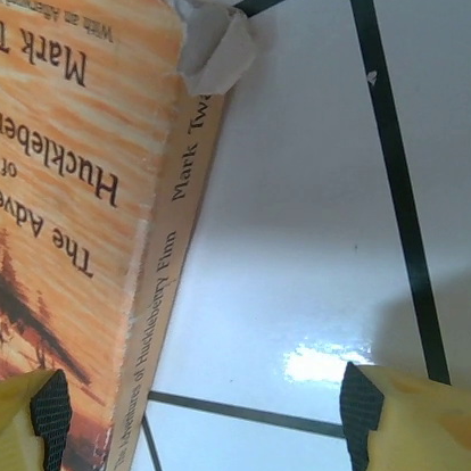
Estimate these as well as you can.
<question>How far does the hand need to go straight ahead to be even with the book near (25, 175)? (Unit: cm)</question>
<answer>Around 4.9cm.</answer>
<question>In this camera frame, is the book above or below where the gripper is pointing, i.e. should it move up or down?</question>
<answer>Up.</answer>
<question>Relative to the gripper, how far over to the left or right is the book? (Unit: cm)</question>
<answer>Left: 4.9cm.</answer>
